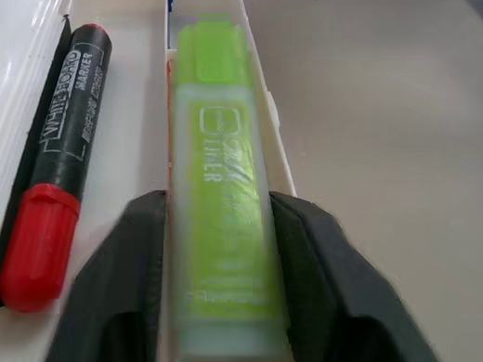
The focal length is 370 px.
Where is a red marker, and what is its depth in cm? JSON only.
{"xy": [37, 256], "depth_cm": 10.0}
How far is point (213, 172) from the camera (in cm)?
9.8
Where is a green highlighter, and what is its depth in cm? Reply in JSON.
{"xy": [231, 315], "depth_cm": 7.9}
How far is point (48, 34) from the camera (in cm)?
15.8
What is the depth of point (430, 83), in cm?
16.9
